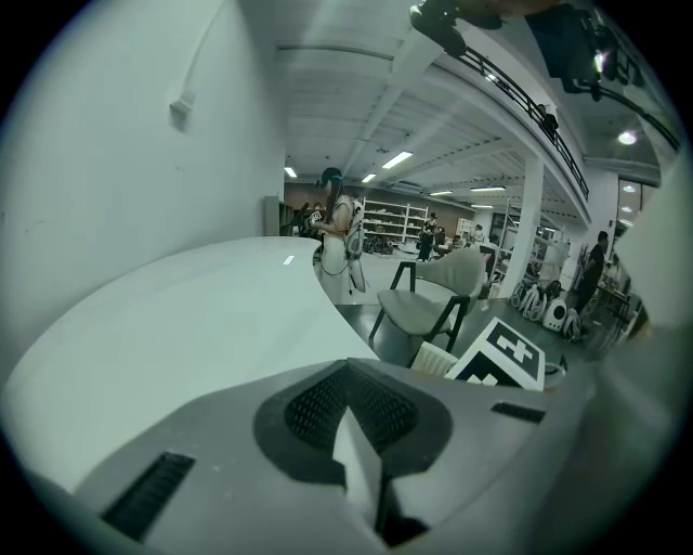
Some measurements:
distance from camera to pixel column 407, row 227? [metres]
Looks like 4.632m.

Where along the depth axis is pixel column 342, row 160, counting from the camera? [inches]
155.1in.

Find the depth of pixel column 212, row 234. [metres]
0.677m or so.

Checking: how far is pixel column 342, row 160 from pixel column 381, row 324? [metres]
approx 4.463m

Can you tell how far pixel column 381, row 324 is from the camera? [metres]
About 1.454m.

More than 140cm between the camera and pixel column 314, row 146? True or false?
True

